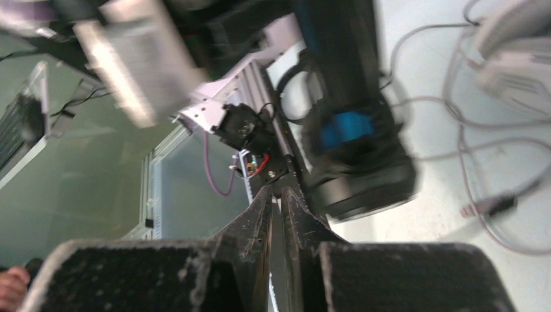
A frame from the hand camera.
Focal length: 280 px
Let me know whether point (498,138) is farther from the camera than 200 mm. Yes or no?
Yes.
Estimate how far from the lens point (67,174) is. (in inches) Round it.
The camera is 51 in from point (67,174).
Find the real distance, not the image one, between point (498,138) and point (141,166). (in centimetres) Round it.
That's roughly 105 cm.
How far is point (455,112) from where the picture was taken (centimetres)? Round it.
Maybe 42 cm.
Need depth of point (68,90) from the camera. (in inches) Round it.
Around 28 in.
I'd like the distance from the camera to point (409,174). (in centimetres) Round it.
Roughly 22 cm.
